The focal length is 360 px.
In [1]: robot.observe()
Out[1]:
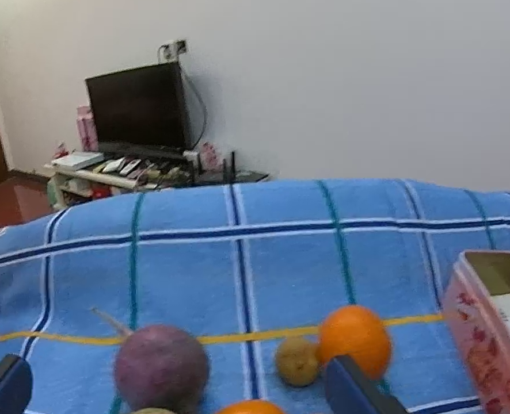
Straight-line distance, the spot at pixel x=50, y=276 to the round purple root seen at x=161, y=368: 15.8 cm.
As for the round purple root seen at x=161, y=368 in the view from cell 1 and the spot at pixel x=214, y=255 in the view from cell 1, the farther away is the spot at pixel x=214, y=255 in the view from cell 1.
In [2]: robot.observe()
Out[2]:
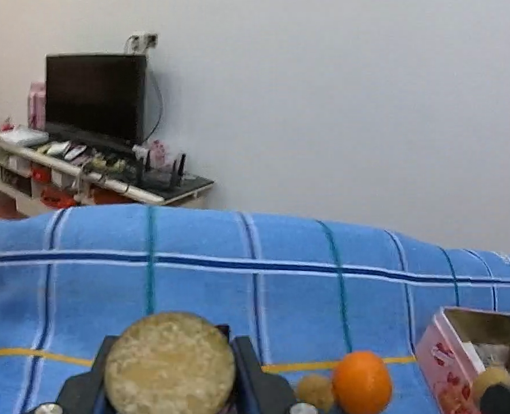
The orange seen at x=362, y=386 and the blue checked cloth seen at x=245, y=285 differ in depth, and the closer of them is the orange.
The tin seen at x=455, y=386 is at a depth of 22.0 cm.
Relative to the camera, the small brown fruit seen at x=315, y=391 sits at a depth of 20.0 cm.
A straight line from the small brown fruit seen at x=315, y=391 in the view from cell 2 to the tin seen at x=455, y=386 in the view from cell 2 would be 12.6 cm long.
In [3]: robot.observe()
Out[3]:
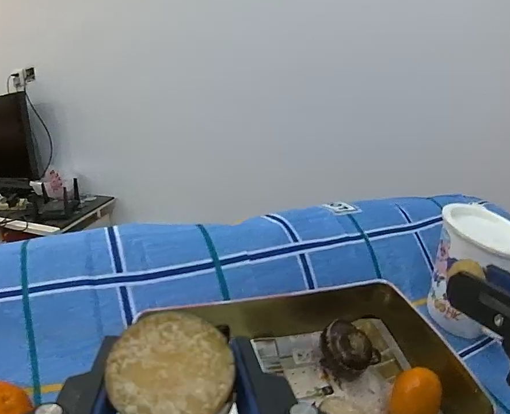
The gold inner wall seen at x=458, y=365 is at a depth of 18.7 cm.
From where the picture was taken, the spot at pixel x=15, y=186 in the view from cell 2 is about 186.4 cm away.
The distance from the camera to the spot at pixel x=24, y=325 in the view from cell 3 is 21.2 cm.
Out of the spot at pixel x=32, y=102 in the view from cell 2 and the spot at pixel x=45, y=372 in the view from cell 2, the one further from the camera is the spot at pixel x=32, y=102 in the view from cell 2.
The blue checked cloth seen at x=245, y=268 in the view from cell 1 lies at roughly 25.4 cm from the camera.
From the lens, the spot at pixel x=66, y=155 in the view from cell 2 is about 159.4 cm away.
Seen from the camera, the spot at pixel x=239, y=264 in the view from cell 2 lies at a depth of 27.2 cm.
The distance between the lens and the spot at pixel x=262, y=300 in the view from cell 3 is 24.1 cm.
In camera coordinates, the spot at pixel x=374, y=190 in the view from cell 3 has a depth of 122.8 cm.
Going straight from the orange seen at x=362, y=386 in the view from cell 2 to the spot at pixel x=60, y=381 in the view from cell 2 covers 18.9 cm.
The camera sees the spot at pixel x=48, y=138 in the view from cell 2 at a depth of 179.1 cm.
